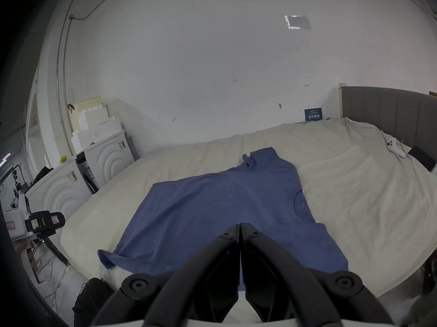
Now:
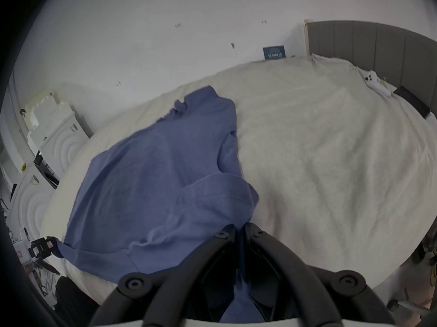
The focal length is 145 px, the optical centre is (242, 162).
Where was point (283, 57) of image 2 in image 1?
[321, 118]
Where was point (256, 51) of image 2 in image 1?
[298, 112]
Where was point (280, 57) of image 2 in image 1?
[318, 118]
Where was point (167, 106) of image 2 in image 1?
[230, 155]
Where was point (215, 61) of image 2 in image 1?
[264, 118]
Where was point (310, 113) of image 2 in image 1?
[348, 179]
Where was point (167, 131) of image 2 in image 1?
[246, 181]
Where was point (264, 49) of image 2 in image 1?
[305, 111]
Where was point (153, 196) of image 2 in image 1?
hidden
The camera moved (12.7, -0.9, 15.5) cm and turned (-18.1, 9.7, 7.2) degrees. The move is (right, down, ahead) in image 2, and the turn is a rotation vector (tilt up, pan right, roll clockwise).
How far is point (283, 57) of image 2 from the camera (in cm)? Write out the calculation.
Same point in image 1: (321, 118)
Lens distortion: too large to triangulate
Depth ≈ 94.4 cm
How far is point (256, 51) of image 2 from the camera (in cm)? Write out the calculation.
Same point in image 1: (298, 112)
Lens distortion: too large to triangulate
Depth ≈ 89.7 cm
